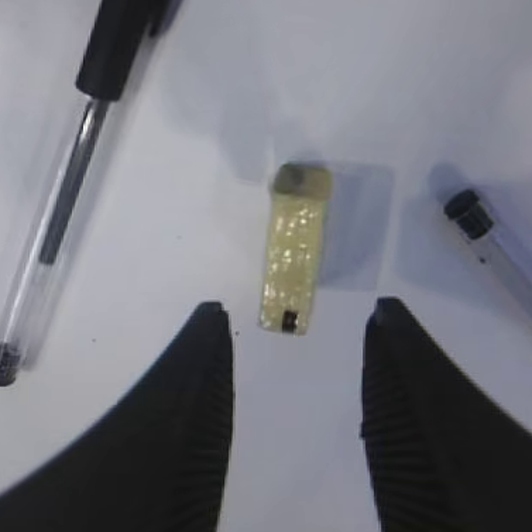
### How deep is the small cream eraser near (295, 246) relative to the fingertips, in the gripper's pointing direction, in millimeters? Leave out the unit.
26

